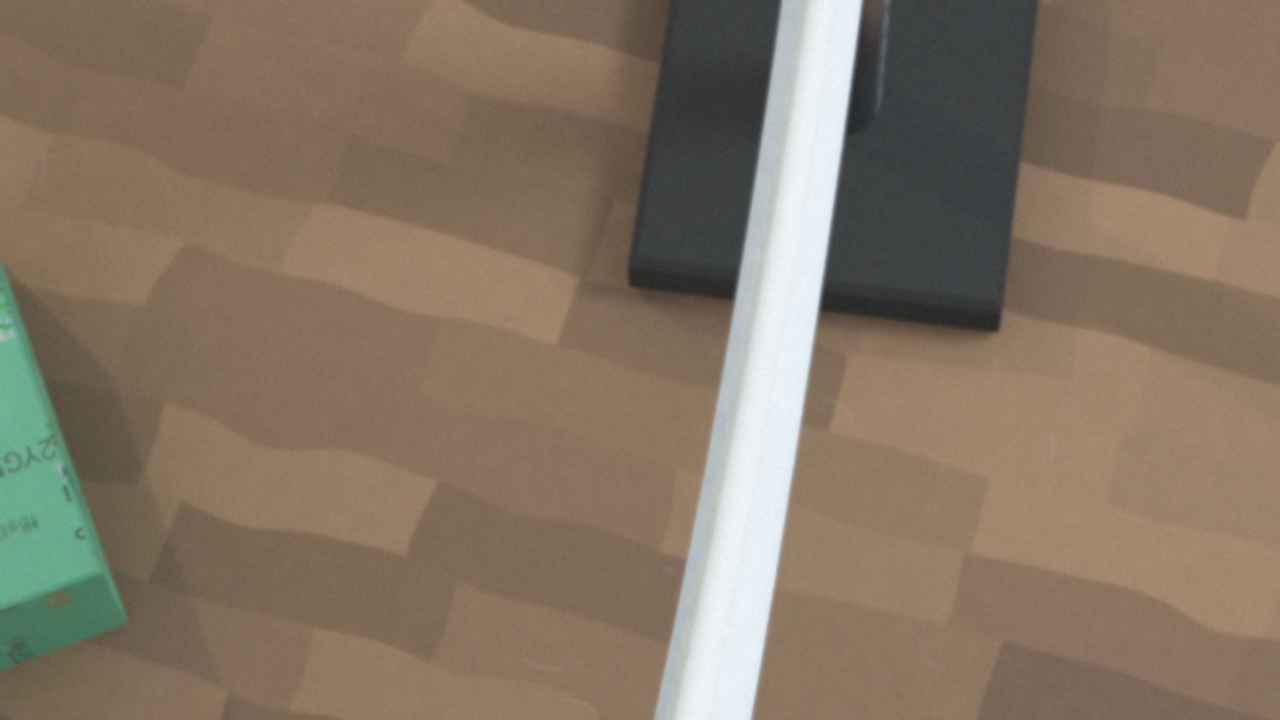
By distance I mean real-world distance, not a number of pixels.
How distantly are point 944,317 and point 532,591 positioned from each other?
110 mm

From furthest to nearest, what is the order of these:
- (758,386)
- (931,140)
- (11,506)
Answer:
(931,140), (11,506), (758,386)

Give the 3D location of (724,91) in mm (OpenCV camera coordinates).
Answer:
(19, -61, 784)

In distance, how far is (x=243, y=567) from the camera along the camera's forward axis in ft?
2.49

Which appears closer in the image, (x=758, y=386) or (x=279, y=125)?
(x=758, y=386)

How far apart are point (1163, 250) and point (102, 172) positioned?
24.3cm

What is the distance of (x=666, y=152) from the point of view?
2.555 ft

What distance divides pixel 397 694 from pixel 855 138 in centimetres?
16.2

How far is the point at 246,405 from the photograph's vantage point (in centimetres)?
77.4

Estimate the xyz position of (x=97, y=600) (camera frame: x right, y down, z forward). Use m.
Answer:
(-0.115, 0.051, 0.736)

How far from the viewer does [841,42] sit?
23.71 inches

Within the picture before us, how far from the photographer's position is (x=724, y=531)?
50.0 centimetres

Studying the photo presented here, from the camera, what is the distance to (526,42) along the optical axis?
807 millimetres

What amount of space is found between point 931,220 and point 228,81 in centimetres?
16.8

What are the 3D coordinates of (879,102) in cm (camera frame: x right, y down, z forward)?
(5.4, -5.8, 77.8)

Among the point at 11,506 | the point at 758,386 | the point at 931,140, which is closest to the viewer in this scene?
the point at 758,386

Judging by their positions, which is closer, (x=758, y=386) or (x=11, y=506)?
(x=758, y=386)

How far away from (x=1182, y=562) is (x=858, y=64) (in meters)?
0.13

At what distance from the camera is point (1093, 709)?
74.2 centimetres

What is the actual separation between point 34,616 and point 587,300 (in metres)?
0.14

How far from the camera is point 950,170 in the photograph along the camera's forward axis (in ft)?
2.54

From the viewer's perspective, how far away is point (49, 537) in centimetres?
72.5

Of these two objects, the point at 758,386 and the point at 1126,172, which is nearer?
the point at 758,386
